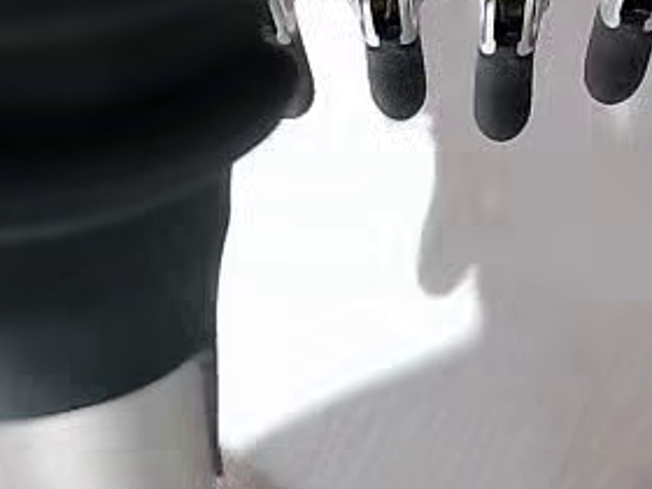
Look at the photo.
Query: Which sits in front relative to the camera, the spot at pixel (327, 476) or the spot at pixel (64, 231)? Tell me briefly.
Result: The spot at pixel (64, 231), I think.
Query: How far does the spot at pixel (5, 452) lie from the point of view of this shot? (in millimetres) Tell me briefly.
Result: Maybe 82 mm.
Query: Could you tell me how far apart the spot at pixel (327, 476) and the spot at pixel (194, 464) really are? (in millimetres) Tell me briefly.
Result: 201 mm or so.
